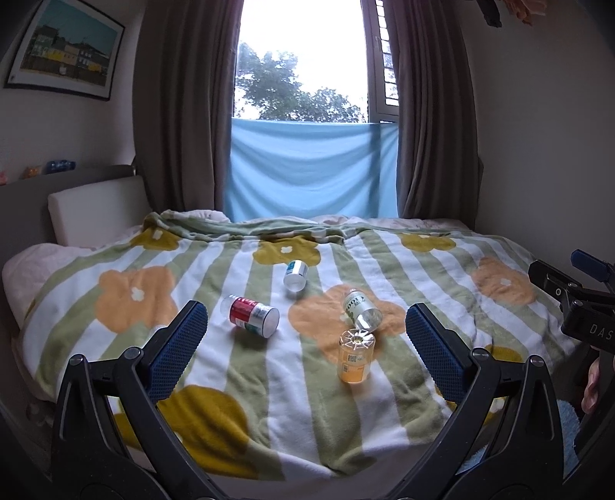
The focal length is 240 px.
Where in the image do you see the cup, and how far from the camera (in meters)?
[355, 361], 0.336 meters

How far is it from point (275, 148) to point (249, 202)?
37.1cm

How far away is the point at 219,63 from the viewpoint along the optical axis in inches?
39.05

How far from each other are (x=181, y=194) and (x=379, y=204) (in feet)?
4.036

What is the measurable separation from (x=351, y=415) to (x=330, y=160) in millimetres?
1356

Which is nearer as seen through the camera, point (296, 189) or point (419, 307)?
point (419, 307)

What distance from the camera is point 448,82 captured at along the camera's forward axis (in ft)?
3.665

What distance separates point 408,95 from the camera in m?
1.162

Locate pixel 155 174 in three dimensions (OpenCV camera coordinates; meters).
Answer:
(-0.860, -0.357, 1.122)

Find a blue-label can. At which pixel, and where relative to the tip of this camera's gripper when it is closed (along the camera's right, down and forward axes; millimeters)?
[294, 273], offset (-33, 65, 505)

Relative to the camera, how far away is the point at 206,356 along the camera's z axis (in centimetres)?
38.2

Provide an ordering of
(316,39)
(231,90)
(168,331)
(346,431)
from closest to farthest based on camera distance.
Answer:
(168,331), (346,431), (231,90), (316,39)

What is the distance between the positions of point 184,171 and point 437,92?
1583mm

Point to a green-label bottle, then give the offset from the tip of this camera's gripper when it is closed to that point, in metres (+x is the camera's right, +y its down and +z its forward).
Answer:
[361,309], offset (0.112, 0.115, 0.336)

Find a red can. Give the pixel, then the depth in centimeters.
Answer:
(251, 315), 45.3 centimeters

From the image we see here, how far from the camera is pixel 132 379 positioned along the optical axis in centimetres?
5.0

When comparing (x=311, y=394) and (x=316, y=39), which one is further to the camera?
(x=316, y=39)

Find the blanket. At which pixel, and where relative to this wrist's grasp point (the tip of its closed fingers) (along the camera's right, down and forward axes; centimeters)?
(238,369), offset (-12.1, 20.2, 23.3)

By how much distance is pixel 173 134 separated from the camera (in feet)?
3.511

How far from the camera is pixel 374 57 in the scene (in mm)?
1239

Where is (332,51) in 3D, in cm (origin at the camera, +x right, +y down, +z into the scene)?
(17.3, -124.2, 122.9)

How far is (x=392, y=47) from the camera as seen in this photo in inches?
43.58
